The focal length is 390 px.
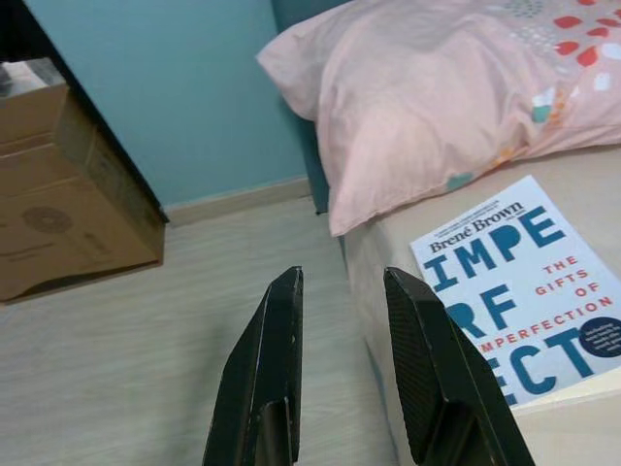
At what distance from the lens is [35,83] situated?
1.06m

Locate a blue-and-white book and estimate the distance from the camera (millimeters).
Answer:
(523, 302), 323 millimeters

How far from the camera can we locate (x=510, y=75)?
0.44 metres

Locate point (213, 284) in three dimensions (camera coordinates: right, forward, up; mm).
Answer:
(-225, 933, -129)

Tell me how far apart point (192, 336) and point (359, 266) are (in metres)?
0.48

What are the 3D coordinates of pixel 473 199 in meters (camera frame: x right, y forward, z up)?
(0.189, 0.459, 0.035)

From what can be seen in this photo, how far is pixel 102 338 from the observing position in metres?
0.89

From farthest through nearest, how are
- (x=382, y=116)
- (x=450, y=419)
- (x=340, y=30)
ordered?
(x=340, y=30) > (x=382, y=116) > (x=450, y=419)

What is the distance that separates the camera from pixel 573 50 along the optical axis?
1.465 ft

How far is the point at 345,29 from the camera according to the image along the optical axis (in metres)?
0.55

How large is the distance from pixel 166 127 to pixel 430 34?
58.9cm

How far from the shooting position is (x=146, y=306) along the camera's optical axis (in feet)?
3.02

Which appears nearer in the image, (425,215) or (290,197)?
(425,215)

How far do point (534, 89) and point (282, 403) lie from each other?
0.48 meters

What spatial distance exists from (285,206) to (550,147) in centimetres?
69.2

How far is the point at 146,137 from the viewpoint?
86.8cm

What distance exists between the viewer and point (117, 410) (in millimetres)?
804
